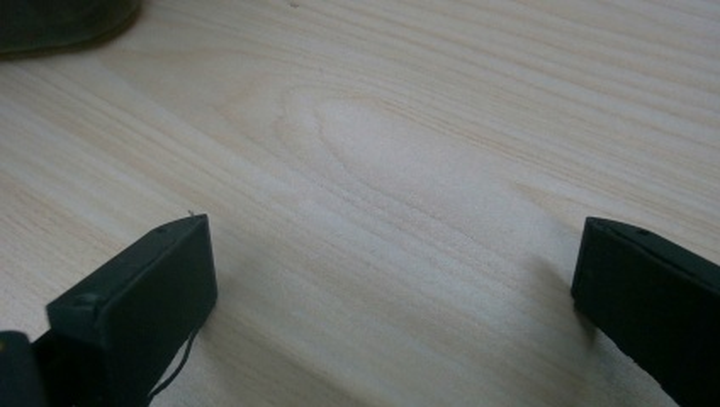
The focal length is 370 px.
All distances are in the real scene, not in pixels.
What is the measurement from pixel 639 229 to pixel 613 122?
0.066 m

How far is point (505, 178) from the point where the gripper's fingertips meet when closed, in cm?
3.9

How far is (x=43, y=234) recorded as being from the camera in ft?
0.348

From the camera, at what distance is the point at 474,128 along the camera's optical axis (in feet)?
0.404

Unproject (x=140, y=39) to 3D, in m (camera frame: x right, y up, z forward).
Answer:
(-0.086, 0.064, 0.143)

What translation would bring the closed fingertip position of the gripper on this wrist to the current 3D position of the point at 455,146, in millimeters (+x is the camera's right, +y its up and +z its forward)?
(22, 25, 7)

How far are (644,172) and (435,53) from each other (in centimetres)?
8.1

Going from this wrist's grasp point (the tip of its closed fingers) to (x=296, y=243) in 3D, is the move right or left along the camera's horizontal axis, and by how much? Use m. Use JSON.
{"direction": "left", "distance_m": 0.027}

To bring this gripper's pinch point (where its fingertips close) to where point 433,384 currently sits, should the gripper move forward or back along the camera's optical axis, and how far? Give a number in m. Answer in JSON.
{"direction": "back", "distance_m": 0.024}

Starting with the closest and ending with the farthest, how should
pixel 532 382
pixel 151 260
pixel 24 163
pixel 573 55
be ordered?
pixel 151 260 → pixel 532 382 → pixel 24 163 → pixel 573 55

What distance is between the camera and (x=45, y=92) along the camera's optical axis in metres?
0.131

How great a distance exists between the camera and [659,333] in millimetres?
64

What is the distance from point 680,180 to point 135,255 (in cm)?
14.8

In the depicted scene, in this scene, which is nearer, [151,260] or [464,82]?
[151,260]

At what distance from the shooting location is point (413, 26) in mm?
146

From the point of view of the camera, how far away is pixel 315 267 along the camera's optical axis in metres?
0.102

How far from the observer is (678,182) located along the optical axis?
0.373ft

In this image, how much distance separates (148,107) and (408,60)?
0.094 metres

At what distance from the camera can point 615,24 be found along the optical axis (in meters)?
0.146

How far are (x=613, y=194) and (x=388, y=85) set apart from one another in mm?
81

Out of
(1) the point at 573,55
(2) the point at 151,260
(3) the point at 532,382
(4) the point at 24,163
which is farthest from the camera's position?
(1) the point at 573,55

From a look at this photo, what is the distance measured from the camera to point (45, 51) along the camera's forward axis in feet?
0.459

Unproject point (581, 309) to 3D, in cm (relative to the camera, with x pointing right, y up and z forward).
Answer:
(5.6, -2.7, 9.2)

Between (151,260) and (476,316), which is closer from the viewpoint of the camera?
(151,260)

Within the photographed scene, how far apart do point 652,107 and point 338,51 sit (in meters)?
0.113

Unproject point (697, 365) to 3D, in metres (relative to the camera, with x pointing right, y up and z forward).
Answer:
(0.054, -0.026, 0.059)
